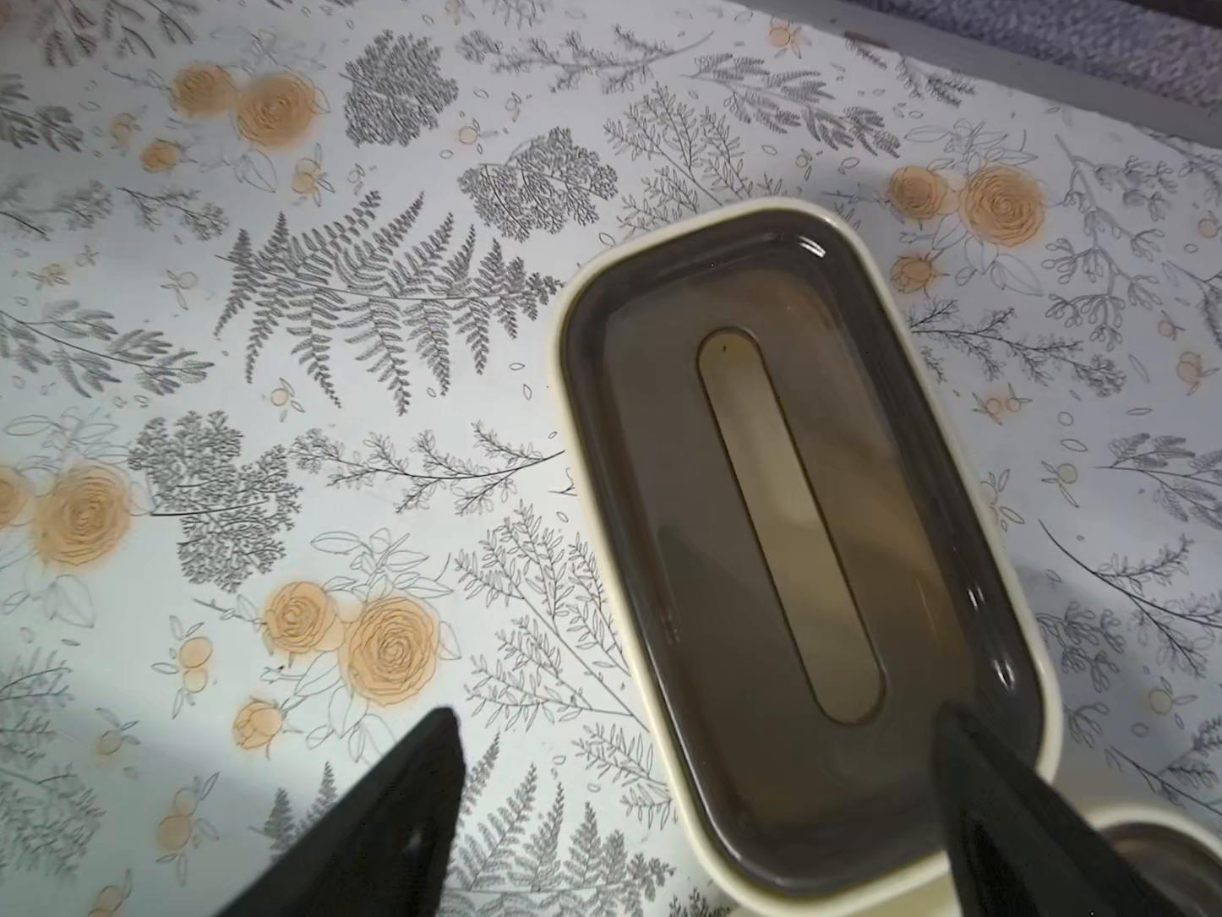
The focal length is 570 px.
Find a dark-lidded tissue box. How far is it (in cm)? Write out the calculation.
Location: (644, 518)
Opposite edges: (620, 627), (967, 487)
Size in the image = √((967 - 620)² + (627 - 487)²) = 374 px
Actual size ≈ 11.3 cm
Distance from the camera = focal length · actual size / size in the image = 570 · 11.3 / 374 = 17.2 cm
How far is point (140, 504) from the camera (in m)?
0.244
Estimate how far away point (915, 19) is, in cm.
32.1
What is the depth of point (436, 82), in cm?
28.7
